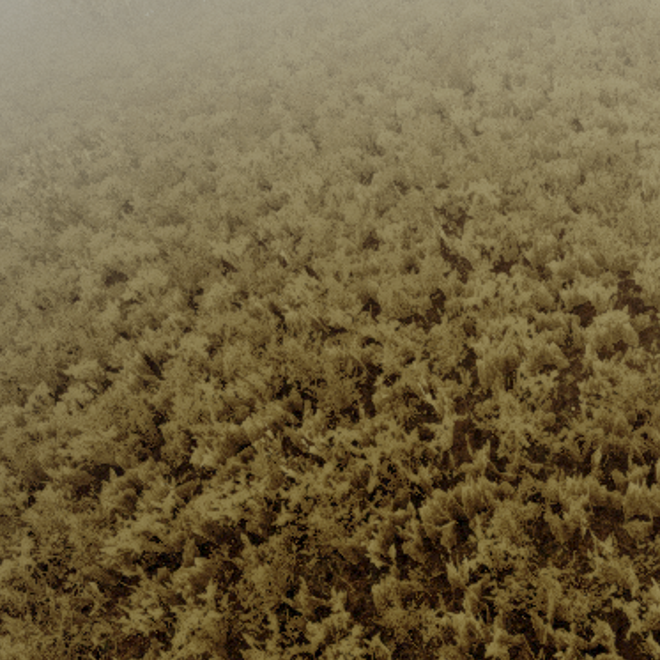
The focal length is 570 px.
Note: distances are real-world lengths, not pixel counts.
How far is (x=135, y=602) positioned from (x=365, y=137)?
285 inches

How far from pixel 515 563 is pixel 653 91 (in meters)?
7.51

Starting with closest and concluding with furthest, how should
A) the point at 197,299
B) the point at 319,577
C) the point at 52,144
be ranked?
the point at 319,577 < the point at 197,299 < the point at 52,144

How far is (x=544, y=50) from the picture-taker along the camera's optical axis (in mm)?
9637

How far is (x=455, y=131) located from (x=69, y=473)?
23.7ft

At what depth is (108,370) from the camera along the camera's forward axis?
27.2ft

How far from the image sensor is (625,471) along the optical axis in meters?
4.72

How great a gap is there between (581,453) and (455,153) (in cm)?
490

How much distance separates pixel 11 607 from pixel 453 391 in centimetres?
444

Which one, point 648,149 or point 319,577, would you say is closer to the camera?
point 319,577

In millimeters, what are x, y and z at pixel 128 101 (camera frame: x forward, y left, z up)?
(14933, 5156, 5984)

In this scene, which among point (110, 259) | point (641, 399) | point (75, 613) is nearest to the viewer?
point (641, 399)

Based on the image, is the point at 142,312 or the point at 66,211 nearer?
the point at 142,312

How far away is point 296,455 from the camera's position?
6181 mm

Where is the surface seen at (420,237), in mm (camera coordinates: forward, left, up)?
(7560, -1250, 1272)

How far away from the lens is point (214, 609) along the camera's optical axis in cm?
506

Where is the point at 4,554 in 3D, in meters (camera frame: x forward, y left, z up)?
(6.40, 3.06, -2.09)

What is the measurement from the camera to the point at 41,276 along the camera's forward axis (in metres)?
9.53

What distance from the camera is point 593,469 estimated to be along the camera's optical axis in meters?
4.76

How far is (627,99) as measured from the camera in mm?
7796

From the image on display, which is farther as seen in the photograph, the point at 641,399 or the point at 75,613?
the point at 75,613

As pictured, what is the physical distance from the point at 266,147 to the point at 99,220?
321 cm

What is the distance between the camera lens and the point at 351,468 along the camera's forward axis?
5428mm
